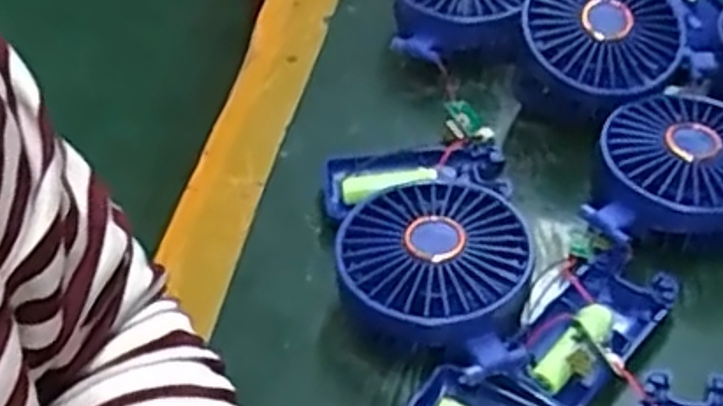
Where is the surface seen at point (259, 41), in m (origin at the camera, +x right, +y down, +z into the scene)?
(-0.063, -0.100, 0.630)

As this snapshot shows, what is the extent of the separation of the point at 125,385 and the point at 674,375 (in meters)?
0.230

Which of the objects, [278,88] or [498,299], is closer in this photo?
[498,299]

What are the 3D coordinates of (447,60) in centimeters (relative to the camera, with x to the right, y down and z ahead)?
(5.2, -8.4, 58.6)

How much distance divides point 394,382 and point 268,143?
17.6cm

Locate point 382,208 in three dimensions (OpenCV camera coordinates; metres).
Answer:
(0.010, 0.003, 0.451)

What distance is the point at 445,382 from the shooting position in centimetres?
41.7

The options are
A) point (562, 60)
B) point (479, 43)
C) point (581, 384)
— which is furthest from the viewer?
point (479, 43)

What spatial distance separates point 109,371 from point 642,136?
0.279m

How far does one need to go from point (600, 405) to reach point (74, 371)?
0.219 meters

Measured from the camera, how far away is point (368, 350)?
1.448 ft

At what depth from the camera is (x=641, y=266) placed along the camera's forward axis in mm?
460

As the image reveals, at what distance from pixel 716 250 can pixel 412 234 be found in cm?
15.4

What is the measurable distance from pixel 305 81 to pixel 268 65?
0.024 metres

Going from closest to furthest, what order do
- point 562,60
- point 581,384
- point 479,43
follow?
point 581,384
point 562,60
point 479,43

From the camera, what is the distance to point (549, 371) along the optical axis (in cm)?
41.5

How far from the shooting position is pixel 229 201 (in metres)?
0.525

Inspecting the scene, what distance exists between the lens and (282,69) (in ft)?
1.987

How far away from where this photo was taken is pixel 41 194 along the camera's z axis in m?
0.307

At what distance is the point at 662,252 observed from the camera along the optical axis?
468 millimetres

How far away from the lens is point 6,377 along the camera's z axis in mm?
259
